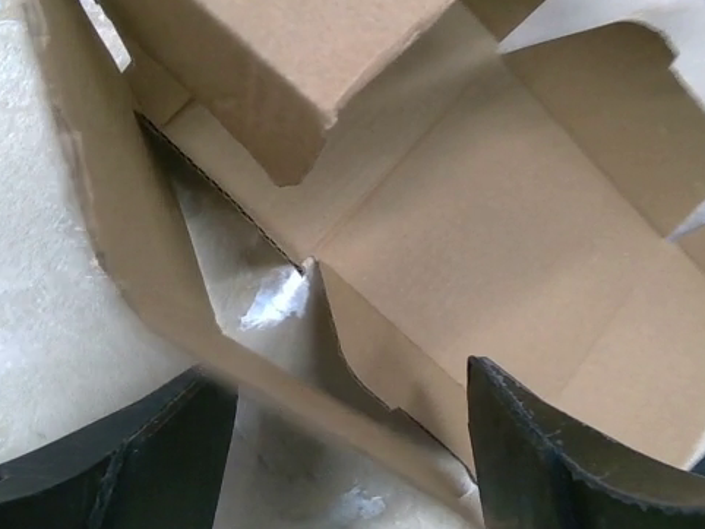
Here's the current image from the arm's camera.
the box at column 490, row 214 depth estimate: 203 mm
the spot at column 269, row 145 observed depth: 102 mm
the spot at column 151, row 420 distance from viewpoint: 100 mm
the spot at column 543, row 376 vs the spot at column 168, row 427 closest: the spot at column 168, row 427
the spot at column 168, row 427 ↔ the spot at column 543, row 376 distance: 143 mm
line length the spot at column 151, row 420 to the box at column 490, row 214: 140 mm
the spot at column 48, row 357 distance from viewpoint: 156 mm
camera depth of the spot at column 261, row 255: 178 mm
